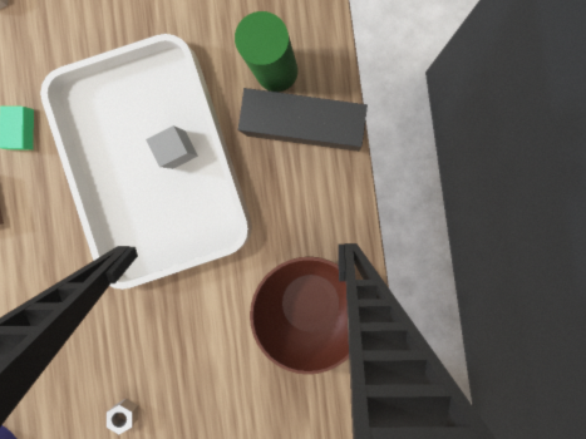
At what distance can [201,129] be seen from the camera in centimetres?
41.0

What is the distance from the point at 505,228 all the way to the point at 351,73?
0.503m

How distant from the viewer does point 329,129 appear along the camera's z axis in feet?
1.177

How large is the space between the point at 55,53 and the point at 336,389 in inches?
18.49

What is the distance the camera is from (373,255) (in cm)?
40.2

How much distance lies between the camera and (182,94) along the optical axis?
0.410m

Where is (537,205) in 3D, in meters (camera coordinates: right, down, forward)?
(0.394, -0.023, 0.571)

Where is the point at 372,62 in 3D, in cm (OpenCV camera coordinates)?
(23.9, -47.5, 108.8)

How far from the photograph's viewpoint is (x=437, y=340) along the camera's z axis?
1123 millimetres

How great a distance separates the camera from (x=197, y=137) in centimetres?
41.1

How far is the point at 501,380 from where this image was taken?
2.806 feet

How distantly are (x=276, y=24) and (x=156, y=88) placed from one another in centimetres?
16.7

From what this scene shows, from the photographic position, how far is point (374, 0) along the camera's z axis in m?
1.074
